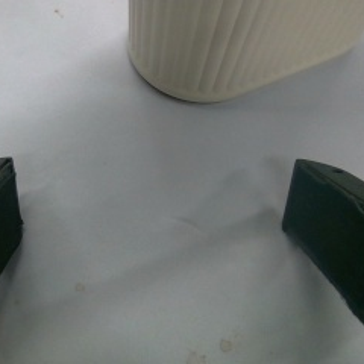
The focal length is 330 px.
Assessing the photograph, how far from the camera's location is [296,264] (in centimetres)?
10.5

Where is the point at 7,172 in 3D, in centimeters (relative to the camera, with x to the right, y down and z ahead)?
(-4.5, -0.3, 8.0)

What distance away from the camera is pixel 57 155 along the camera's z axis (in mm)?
107

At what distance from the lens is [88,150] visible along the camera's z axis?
0.110m

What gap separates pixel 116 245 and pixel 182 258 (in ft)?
0.067

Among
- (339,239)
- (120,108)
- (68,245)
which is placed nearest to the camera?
(339,239)

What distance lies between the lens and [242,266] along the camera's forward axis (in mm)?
102

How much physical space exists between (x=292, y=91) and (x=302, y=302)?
0.076 m

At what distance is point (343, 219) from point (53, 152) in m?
0.086

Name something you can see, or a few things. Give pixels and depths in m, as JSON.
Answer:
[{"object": "cream bottle", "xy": [243, 45], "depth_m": 0.104}]

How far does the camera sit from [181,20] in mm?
94

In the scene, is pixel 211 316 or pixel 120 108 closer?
pixel 211 316

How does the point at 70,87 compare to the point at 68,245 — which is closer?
the point at 68,245

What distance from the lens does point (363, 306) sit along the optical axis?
69 mm

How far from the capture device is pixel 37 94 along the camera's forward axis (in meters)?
0.116

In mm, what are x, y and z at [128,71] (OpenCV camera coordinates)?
(-21, -43, 126)

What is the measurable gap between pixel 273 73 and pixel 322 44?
0.020 m

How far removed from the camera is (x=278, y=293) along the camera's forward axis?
0.330 ft
